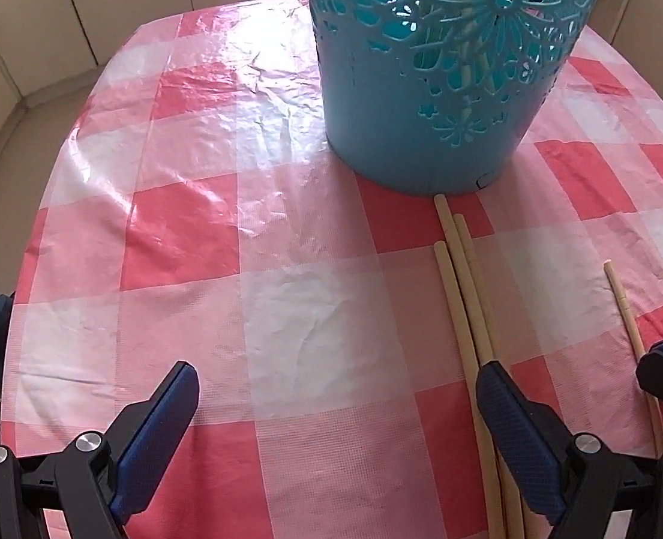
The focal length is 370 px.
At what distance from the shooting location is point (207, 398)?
118mm

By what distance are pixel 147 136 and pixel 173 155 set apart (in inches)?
1.12

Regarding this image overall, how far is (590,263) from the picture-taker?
0.143 metres

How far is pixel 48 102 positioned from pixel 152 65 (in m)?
1.219

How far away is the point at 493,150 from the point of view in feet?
0.447

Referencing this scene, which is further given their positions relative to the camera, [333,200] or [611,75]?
[611,75]

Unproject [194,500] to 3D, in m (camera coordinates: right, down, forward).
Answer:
(-0.046, 0.077, 0.100)

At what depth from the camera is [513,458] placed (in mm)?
81

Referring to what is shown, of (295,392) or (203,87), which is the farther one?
(203,87)

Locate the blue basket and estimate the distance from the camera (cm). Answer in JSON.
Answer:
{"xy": [434, 72], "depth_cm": 10.0}

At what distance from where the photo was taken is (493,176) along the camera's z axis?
158 mm

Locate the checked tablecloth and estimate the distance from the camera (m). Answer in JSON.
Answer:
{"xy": [194, 258], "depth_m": 0.145}

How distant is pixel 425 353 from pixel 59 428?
0.145m

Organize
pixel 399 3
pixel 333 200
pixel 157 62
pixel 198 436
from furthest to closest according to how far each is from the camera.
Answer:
pixel 157 62
pixel 333 200
pixel 198 436
pixel 399 3

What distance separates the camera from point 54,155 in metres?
0.795

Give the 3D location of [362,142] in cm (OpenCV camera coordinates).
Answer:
(1.3, -5.3, 14.7)

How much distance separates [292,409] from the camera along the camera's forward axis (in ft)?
0.385

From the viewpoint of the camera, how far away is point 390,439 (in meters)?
0.112

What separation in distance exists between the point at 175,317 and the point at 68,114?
119.8 cm
